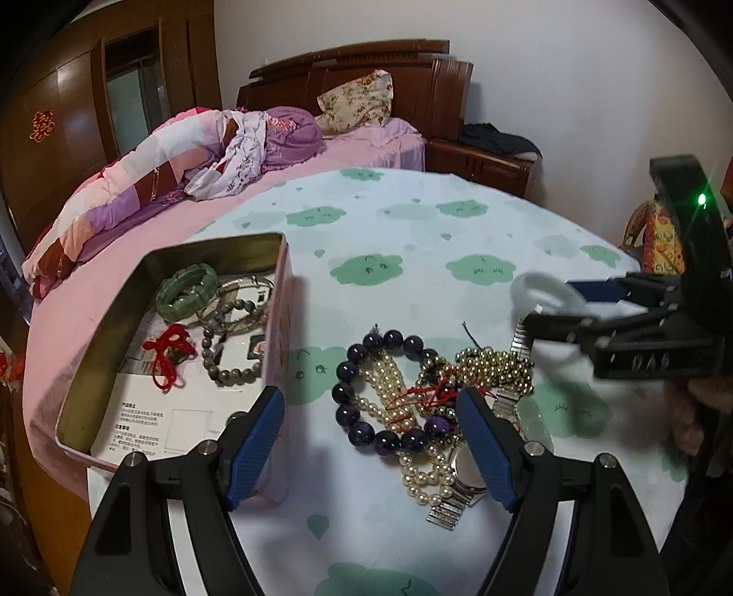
Q1. What's the depth to pixel (595, 339) (centimeters)?
A1. 10 cm or so.

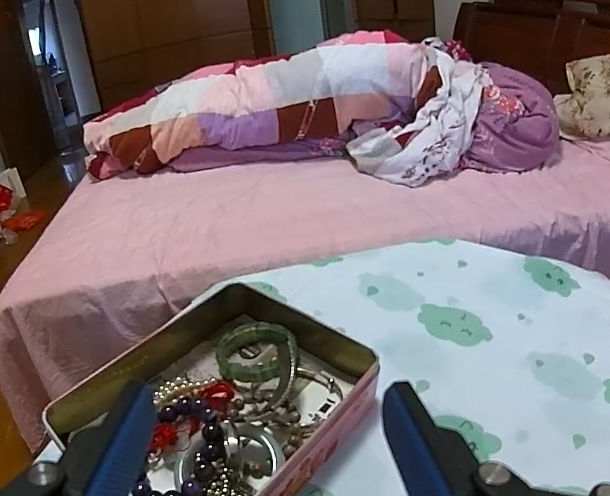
Q2. What's the depth to pixel (3, 73) (centimeters)?
A2. 263 cm or so.

